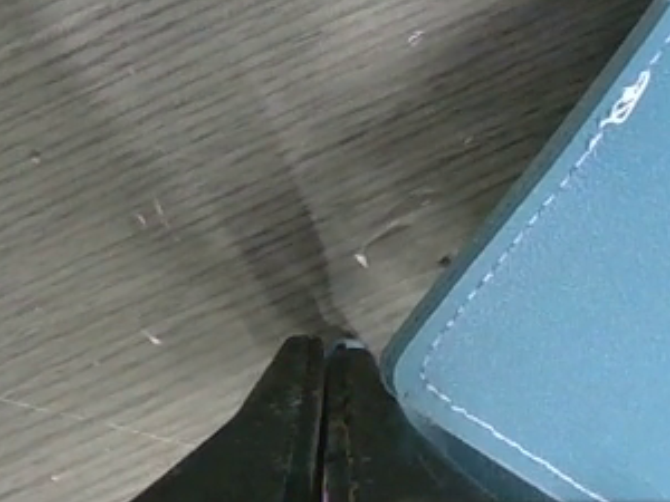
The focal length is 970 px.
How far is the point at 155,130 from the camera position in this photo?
0.131 m

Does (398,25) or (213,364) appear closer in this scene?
(398,25)

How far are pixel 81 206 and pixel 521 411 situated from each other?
6.6 centimetres

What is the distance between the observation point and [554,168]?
0.115 m

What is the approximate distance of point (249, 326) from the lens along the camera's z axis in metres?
0.153

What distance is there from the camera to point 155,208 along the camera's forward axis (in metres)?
0.138

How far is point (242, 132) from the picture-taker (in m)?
0.134

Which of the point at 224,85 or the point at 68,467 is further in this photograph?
the point at 68,467

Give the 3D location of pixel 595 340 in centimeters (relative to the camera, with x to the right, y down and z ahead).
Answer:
(3.4, 1.2, 12.5)

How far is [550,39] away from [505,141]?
17 millimetres

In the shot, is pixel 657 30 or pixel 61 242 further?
pixel 61 242

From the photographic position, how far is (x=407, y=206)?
147 millimetres

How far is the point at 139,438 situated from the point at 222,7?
0.075 metres

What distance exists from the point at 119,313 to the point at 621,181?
75mm

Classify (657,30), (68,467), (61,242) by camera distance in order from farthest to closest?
(68,467) → (61,242) → (657,30)

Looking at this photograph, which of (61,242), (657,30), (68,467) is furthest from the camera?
(68,467)

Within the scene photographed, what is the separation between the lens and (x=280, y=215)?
0.143 meters

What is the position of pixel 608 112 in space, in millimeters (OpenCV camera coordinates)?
(33, -17, 115)

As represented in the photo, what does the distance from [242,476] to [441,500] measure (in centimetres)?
1.9

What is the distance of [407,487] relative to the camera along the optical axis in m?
0.088

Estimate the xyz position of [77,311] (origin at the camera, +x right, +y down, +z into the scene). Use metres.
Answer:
(-0.039, 0.009, 0.145)

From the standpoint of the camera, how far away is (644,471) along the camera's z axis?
136 mm
